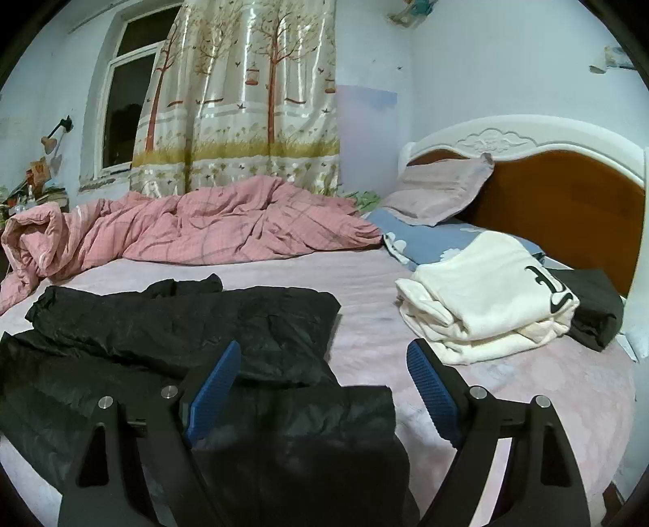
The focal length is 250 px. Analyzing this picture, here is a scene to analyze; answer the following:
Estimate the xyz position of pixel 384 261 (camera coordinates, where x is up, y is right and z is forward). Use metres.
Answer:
(0.031, 0.163, 0.656)

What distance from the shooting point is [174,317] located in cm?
26.7

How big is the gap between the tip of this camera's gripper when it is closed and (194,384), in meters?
0.07

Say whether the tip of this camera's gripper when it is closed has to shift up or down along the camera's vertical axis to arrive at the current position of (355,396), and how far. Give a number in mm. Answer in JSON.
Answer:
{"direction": "down", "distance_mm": 54}

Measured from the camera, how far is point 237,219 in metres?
0.71

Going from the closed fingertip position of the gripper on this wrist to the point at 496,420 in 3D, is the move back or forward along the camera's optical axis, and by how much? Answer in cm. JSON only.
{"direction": "back", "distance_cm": 7.7}

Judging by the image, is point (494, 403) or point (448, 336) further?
point (448, 336)

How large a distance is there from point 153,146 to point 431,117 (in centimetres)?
154.2

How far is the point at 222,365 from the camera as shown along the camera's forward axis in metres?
0.09

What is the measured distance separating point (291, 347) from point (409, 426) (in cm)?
14.0

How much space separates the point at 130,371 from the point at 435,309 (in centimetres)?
36.1

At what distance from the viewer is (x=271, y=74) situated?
1032 mm

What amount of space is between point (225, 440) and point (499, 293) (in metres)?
0.36

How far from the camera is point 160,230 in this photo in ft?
2.12

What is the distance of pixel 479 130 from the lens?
2.457 ft

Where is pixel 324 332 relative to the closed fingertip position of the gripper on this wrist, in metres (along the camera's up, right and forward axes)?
(-0.030, 0.000, 0.145)

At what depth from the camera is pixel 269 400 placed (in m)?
0.16

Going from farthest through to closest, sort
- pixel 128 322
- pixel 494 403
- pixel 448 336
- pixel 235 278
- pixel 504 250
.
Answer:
pixel 235 278
pixel 504 250
pixel 448 336
pixel 128 322
pixel 494 403

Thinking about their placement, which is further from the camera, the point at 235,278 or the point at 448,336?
the point at 235,278

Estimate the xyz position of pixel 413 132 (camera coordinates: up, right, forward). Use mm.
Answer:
(886, 564, 1316)

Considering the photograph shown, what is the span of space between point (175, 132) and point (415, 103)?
1.41 meters

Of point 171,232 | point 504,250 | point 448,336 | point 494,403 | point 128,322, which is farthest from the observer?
point 171,232

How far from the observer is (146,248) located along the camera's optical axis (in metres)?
0.60

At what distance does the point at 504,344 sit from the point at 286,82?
1471mm

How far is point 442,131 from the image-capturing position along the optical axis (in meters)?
1.00

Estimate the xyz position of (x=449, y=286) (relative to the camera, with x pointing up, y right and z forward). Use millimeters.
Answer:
(-20, 185, 335)

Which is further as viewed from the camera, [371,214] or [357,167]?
[357,167]
